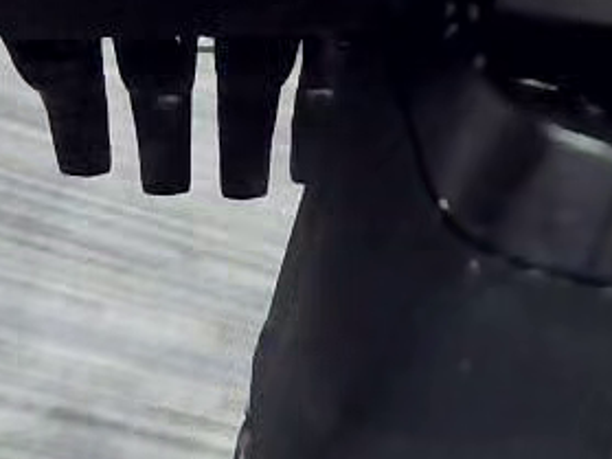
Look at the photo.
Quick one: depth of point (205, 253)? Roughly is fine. 65 centimeters
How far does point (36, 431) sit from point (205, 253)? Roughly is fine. 22 centimeters
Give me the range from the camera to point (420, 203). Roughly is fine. 6 centimeters
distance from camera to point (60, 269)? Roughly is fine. 61 centimeters
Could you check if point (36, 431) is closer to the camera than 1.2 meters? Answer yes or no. yes
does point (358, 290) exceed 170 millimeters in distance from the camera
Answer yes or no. no
